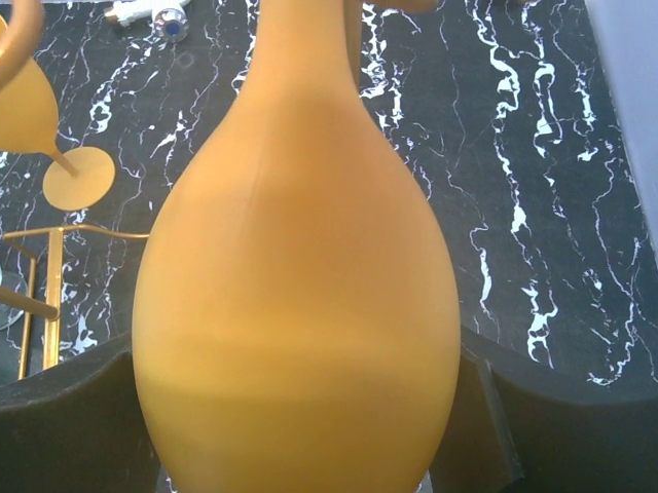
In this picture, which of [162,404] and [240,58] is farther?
[240,58]

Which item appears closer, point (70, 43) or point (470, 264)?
point (470, 264)

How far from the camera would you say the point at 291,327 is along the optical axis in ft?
0.255

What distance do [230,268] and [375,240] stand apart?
0.088 ft

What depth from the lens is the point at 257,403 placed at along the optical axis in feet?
0.253

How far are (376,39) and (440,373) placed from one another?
0.491 metres

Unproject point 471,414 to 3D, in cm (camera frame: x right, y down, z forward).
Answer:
(2.9, 3.4, 9.2)

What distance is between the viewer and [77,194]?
43.0cm

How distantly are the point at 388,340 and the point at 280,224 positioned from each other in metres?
0.029

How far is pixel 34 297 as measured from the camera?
0.390 meters

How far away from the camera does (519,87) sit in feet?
1.556

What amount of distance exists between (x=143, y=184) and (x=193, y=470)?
1.316ft

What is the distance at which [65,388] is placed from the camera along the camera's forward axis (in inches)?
2.87

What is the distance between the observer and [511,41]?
0.500 meters

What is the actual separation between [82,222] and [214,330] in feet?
1.340

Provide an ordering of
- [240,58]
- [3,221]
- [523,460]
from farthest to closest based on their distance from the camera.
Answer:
[240,58] → [3,221] → [523,460]

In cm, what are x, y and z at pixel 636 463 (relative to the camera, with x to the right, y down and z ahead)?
(3.5, 2.5, 5.2)

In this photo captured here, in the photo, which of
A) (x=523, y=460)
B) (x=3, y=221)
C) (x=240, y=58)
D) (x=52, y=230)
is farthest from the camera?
(x=240, y=58)

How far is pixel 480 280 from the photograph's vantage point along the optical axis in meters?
0.391

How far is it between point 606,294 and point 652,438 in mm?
389

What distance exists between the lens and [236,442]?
7.8 centimetres

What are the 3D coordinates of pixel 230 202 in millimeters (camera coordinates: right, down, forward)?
(-18, -8, 79)
